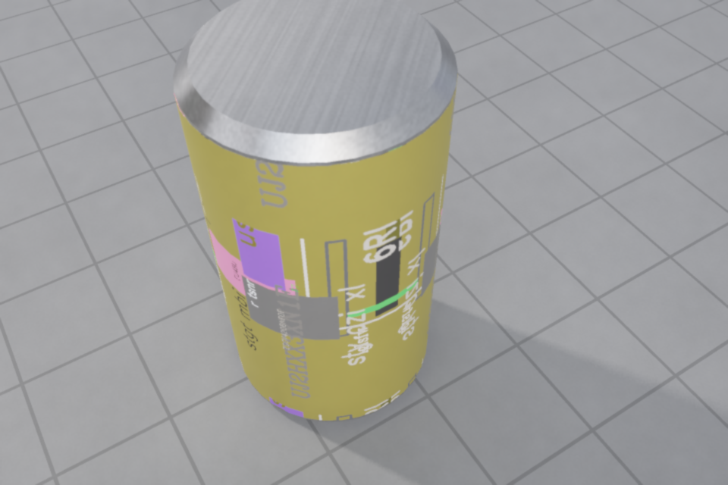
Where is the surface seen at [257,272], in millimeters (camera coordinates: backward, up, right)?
(-183, -7, -27)

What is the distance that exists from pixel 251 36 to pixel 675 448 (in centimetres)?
18.1

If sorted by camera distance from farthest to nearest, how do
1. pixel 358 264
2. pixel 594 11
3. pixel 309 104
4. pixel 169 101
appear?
pixel 594 11 → pixel 169 101 → pixel 358 264 → pixel 309 104

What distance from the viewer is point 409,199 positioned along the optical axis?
0.169 metres

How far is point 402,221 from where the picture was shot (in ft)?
0.567

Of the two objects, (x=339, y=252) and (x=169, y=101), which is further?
(x=169, y=101)

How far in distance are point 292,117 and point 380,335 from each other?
7.6 cm

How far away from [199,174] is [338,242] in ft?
0.120

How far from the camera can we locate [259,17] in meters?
0.176

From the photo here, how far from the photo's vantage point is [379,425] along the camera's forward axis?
0.784 feet

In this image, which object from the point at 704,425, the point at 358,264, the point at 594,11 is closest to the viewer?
the point at 358,264

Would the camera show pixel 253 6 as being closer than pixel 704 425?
Yes

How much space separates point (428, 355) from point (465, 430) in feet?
0.099

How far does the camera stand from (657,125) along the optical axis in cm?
33.6

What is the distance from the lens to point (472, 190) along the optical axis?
309 mm

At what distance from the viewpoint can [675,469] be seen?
0.229 m

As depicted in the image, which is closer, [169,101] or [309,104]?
[309,104]

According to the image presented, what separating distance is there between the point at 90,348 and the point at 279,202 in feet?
0.442

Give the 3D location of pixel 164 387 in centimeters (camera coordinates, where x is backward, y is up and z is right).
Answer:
(-24.8, -4.9, -6.8)

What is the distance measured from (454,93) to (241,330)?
0.097m

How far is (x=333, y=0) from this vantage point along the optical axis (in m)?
0.181

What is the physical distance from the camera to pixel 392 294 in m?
0.193

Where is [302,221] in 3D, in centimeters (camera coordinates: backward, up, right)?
(-16.3, 0.5, -1.4)
